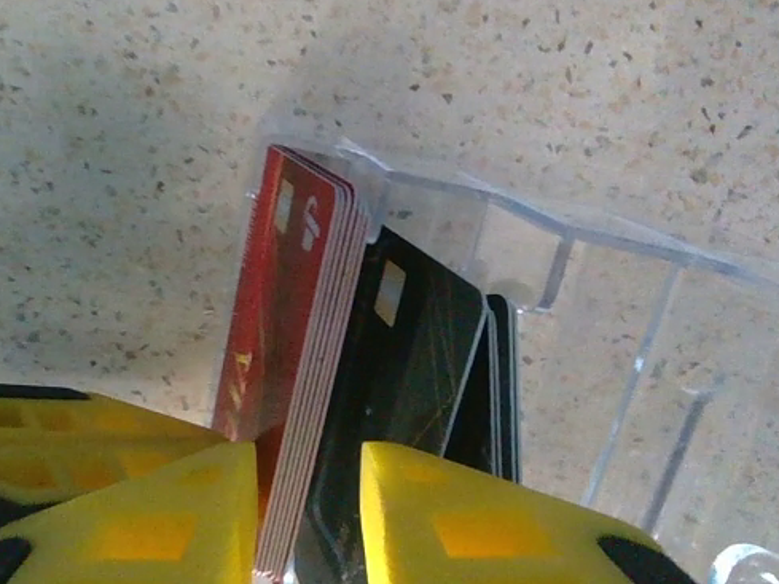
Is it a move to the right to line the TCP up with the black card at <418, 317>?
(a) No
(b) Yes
b
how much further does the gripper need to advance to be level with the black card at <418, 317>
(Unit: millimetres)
22 millimetres
